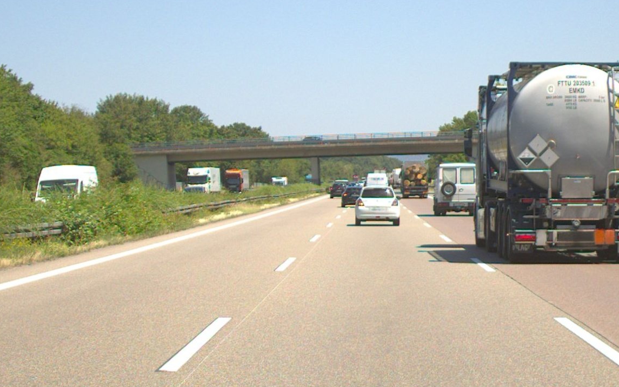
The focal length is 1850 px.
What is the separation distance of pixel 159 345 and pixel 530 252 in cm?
1843

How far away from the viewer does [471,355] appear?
1627cm

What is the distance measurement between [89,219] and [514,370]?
3336cm

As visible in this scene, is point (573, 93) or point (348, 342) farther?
point (573, 93)

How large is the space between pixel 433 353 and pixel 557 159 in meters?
18.5

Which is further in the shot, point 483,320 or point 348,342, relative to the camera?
point 483,320

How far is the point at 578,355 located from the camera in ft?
53.4

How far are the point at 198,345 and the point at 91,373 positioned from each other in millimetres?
2466

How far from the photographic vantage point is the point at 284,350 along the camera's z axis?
55.6ft

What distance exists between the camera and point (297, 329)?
19233 mm

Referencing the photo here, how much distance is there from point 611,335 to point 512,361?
8.66ft

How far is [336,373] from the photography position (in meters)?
14.8

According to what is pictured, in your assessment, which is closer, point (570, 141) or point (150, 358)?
point (150, 358)

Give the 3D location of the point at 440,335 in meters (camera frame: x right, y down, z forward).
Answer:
(1.31, 1.40, 18.45)

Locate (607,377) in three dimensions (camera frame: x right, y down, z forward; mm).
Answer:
(2369, 1450, 14658)

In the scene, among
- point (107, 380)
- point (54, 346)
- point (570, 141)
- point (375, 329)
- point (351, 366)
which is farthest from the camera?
point (570, 141)

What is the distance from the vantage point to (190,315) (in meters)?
21.0

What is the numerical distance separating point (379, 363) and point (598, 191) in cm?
1946

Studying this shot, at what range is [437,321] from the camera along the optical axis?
798 inches

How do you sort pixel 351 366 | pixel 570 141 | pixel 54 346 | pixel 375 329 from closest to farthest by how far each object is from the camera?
1. pixel 351 366
2. pixel 54 346
3. pixel 375 329
4. pixel 570 141

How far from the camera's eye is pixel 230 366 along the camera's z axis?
15426 mm

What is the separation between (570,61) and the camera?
1391 inches

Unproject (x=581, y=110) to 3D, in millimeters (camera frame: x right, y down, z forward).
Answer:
(5078, -1533, 34373)
